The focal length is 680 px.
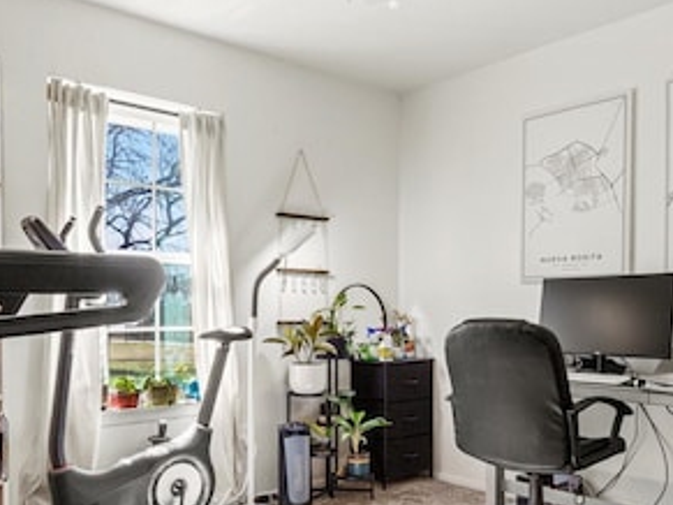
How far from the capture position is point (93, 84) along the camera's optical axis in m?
3.50

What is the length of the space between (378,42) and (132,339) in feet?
7.19

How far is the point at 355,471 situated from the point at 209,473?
1142mm

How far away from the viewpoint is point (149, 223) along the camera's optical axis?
381 cm

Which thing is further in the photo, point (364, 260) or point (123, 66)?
point (364, 260)

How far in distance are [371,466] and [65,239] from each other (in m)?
2.26

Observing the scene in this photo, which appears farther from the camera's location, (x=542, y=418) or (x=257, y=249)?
(x=257, y=249)

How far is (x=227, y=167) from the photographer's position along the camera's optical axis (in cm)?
401

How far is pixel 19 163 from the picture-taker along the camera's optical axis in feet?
10.5

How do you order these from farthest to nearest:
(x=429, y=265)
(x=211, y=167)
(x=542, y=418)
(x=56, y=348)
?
(x=429, y=265)
(x=211, y=167)
(x=56, y=348)
(x=542, y=418)

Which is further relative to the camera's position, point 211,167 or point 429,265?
point 429,265

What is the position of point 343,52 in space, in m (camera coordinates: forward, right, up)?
(4.21, 0.04, 1.18)

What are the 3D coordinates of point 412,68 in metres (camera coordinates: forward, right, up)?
(4.50, 0.48, 1.16)

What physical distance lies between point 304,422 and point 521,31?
2.57 metres

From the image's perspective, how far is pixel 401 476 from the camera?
4247 mm

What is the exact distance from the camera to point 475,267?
4.39m

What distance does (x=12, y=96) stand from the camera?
3206 mm

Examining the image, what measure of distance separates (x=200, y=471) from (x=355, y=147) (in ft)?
8.08

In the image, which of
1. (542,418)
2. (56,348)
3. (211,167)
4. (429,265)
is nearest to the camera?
(542,418)

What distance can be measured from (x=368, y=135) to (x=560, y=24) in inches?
56.9

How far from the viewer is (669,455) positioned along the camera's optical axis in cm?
346

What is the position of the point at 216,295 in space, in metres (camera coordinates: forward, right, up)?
(3.75, -0.67, -0.25)

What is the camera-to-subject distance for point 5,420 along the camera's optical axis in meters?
2.69
